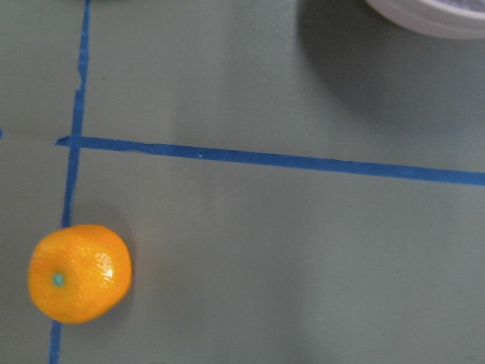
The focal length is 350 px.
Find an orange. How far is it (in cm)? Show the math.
Pixel: (79, 268)
Edge pixels: (70, 226), (88, 320)
Span in the image = √((88 - 70)² + (320 - 226)²) = 96 px
Physical span ≈ 7.2 cm
Depth = focal length · physical span / span in the image = 350 · 7.2 / 96 = 26.2 cm
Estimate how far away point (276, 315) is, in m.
0.29
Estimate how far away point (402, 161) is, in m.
0.28
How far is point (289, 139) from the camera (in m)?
0.29
